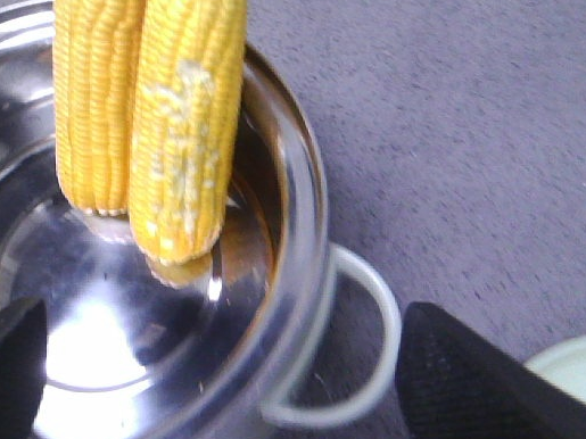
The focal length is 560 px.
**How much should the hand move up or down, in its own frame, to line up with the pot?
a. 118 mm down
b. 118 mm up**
a.

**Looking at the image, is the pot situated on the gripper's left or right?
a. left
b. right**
a.

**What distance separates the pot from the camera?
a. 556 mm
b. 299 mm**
b.

